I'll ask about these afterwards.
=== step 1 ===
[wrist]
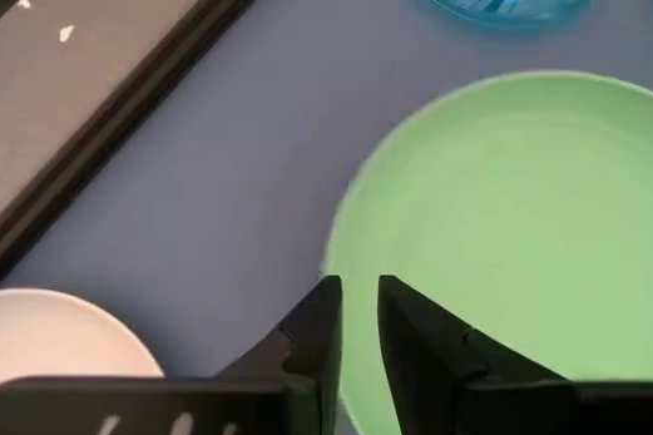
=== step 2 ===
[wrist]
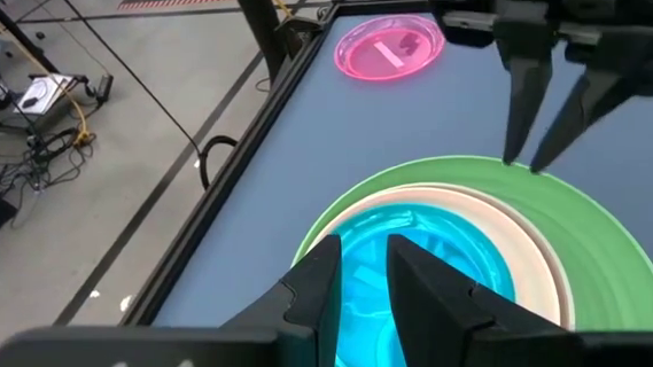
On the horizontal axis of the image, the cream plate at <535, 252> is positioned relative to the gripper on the right.
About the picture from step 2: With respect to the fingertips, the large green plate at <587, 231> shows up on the right side of the frame.
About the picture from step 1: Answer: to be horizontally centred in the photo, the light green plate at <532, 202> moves left.
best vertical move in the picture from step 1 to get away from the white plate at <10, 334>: up
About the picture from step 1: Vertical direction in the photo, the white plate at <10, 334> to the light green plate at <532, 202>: up.
